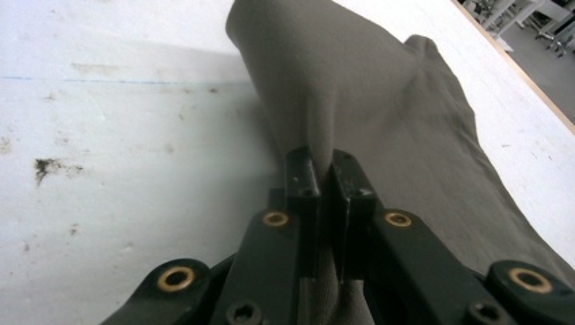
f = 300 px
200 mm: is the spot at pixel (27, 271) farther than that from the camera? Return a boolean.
False
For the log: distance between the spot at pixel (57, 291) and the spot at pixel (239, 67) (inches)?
The distance is about 5.0 in.
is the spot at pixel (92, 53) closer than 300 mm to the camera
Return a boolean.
True
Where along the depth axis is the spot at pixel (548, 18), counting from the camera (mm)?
Roughly 4017 mm from the viewpoint.
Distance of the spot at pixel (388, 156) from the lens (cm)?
The depth is 17.2 cm.
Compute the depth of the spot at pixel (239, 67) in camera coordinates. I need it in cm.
Somewhere near 16.5 cm.
